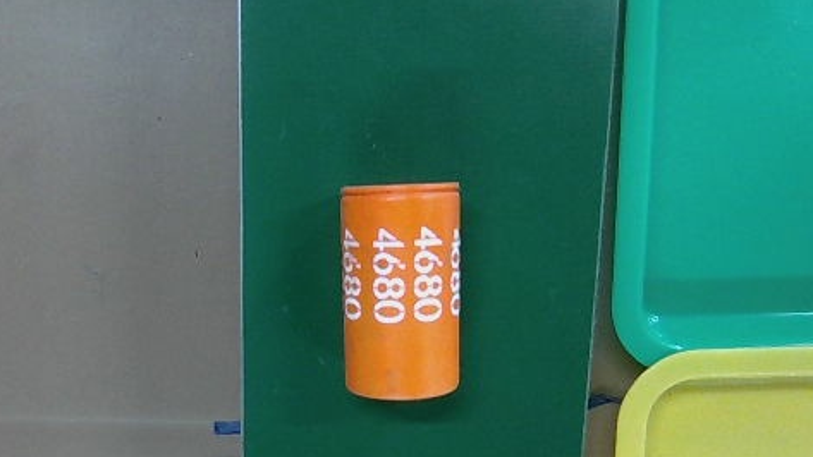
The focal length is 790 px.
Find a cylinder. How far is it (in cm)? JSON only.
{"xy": [399, 229], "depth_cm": 29.3}
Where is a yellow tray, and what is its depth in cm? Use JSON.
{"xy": [727, 449], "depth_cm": 41.4}
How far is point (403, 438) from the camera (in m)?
0.341
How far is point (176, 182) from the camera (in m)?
0.392
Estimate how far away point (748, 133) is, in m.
0.381
